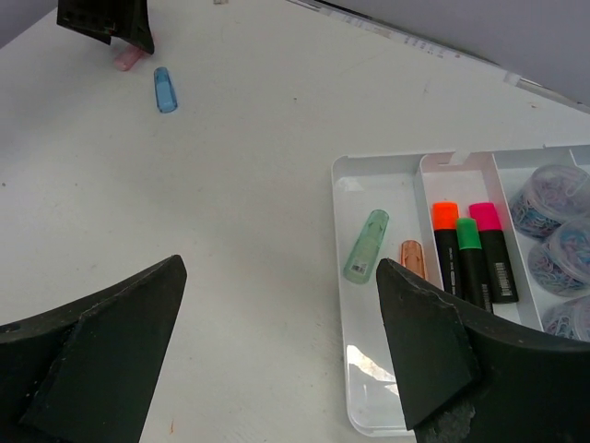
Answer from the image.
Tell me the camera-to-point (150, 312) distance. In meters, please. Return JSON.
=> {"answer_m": 0.118}
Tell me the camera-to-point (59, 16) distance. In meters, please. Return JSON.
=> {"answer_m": 0.485}
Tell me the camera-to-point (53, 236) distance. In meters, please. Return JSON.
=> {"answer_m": 0.437}
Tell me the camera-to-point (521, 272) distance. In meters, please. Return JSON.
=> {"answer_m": 0.336}
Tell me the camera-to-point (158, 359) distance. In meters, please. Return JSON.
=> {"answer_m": 0.125}
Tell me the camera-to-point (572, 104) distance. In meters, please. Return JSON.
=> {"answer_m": 0.468}
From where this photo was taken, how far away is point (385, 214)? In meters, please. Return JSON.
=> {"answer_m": 0.394}
